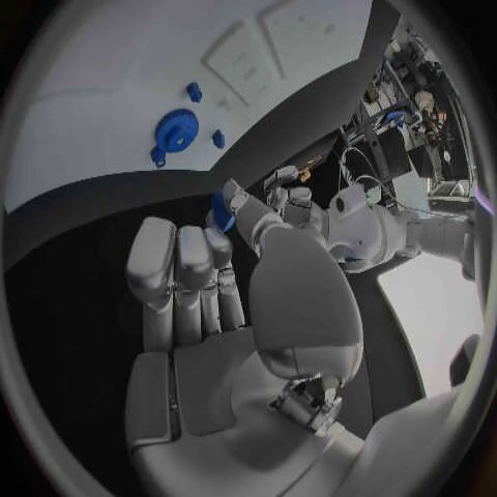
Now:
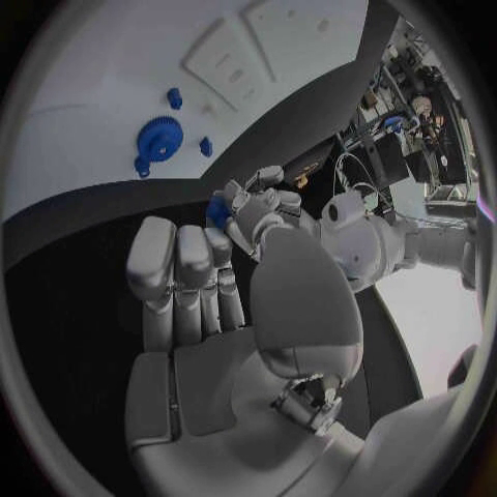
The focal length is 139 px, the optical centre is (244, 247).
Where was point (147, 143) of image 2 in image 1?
[165, 134]
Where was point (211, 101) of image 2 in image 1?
[226, 96]
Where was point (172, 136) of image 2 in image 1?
[189, 127]
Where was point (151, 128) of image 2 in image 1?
[170, 120]
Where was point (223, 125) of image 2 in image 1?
[234, 119]
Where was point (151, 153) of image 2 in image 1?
[168, 144]
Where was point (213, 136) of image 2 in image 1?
[226, 128]
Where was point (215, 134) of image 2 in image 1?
[228, 126]
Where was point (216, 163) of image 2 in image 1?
[227, 154]
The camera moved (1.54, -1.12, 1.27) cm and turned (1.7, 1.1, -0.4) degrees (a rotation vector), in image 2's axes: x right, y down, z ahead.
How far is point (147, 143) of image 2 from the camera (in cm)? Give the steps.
In image 1: (165, 134)
Lens distortion: too large to triangulate
Estimated depth ~ 12.4 cm
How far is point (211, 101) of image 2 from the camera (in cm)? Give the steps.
In image 1: (226, 96)
Lens distortion: too large to triangulate
Estimated depth ~ 13.9 cm
